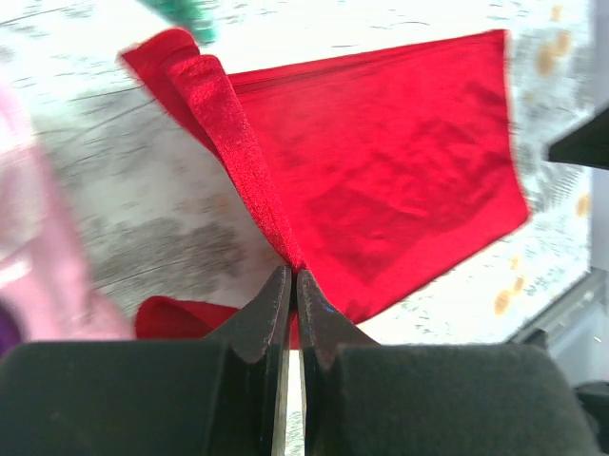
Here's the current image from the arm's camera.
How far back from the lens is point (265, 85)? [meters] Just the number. 0.273
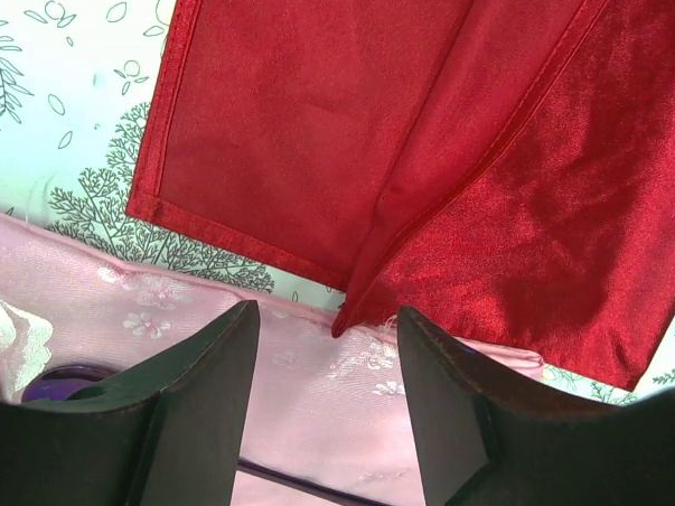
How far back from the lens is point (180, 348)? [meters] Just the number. 0.099
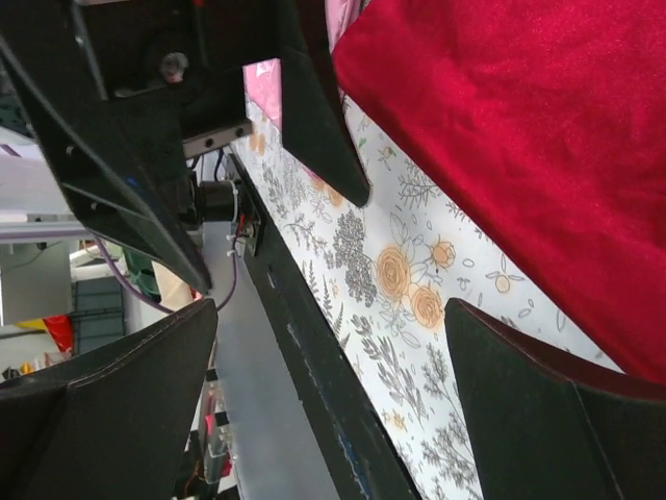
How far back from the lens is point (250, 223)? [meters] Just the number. 0.593
